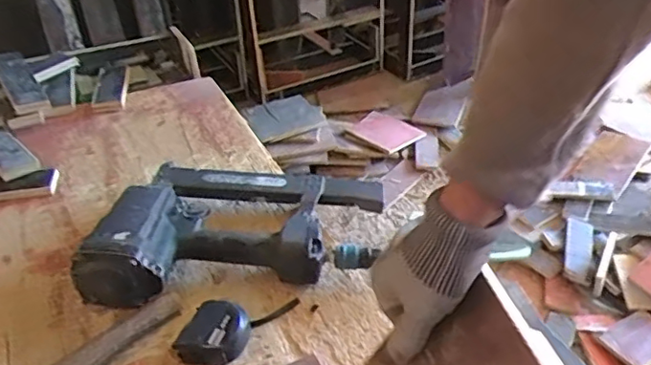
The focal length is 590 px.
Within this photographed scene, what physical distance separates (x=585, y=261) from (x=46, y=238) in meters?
1.302

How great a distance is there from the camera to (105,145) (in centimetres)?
88.2

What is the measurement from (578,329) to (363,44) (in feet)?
5.145

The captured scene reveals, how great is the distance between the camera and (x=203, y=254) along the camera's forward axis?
66.0 centimetres

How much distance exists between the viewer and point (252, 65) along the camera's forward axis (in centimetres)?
222.5

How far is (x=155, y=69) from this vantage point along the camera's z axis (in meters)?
1.146

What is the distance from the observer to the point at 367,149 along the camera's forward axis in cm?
188.2

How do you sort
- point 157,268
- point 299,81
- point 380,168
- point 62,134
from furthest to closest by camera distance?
point 299,81 > point 380,168 > point 62,134 > point 157,268

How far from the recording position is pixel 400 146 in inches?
77.25

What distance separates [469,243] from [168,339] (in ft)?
1.140

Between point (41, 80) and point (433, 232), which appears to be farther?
point (41, 80)

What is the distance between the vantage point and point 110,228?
2.027 ft

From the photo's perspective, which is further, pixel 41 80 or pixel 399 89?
pixel 399 89

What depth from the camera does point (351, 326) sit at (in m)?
0.619

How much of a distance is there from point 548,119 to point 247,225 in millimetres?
417

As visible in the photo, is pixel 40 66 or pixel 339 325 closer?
pixel 339 325

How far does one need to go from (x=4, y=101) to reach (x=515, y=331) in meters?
0.829

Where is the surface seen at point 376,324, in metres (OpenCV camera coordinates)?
(0.054, 0.149, 0.618)

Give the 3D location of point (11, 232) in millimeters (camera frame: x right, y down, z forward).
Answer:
(-391, 63, 734)

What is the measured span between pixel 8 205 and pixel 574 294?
1.284 m

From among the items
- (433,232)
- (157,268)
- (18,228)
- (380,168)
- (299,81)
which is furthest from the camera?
(299,81)

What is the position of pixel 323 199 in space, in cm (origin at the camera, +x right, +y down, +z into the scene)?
(-0.3, 2.1, 75.1)

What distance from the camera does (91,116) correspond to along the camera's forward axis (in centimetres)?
94.3
